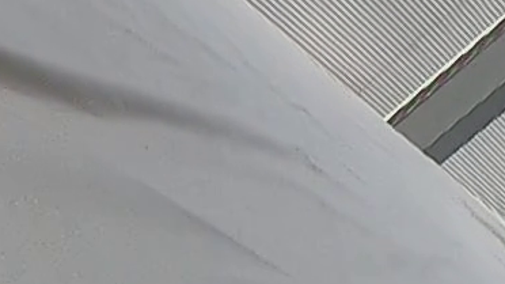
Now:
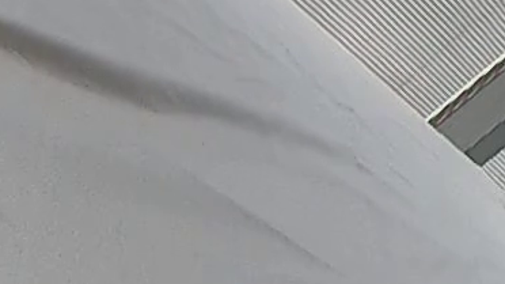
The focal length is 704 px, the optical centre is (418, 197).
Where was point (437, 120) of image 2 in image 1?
[395, 119]
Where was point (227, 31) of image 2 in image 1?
[176, 34]
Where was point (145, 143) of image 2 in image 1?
[88, 148]
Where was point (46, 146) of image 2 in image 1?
out of view
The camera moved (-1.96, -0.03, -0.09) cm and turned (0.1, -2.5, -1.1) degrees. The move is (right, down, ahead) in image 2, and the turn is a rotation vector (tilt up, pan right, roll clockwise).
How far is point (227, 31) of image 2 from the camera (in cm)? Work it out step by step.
In image 1: (176, 34)
Lens distortion: too large to triangulate
Estimated depth ≈ 82.3 cm
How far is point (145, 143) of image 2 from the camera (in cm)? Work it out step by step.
In image 1: (88, 148)
Lens distortion: too large to triangulate
Estimated depth ≈ 52.0 cm
